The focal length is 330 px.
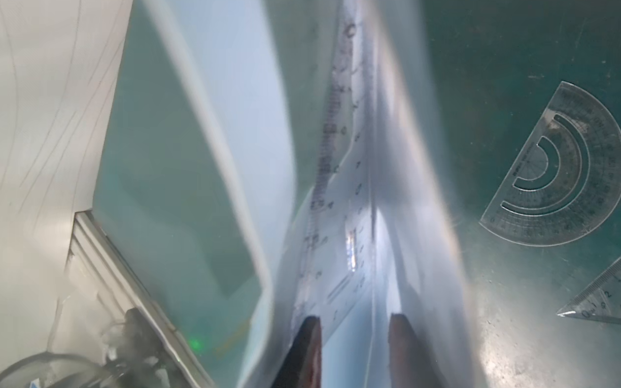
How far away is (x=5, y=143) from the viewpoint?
50.2 cm

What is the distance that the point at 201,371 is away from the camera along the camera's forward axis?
44.0cm

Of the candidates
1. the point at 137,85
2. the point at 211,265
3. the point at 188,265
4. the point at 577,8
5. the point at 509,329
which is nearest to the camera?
the point at 577,8

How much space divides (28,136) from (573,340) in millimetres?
660

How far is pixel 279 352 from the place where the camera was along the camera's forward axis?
0.102 meters

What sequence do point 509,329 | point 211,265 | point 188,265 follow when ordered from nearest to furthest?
point 509,329
point 211,265
point 188,265

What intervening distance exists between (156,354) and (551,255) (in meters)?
0.470

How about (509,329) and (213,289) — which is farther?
(213,289)

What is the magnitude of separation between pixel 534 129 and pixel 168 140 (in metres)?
0.414

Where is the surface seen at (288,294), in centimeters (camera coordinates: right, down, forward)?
(-0.6, 2.7, 10.4)

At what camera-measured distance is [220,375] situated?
42.0 cm

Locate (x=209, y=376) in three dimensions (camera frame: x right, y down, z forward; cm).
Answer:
(-11.3, 19.4, 43.3)

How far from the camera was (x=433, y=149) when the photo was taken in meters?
0.235

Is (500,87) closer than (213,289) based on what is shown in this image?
Yes

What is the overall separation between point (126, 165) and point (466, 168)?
0.480m

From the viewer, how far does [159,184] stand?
0.469 m

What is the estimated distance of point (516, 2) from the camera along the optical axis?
0.189m

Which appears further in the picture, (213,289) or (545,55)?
(213,289)

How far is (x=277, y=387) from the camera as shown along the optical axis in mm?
75

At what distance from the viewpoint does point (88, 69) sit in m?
0.512

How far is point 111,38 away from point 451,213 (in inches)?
20.96

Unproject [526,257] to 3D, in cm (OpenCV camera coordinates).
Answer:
(13.9, 3.8, 20.5)

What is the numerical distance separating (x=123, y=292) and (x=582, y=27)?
609 millimetres
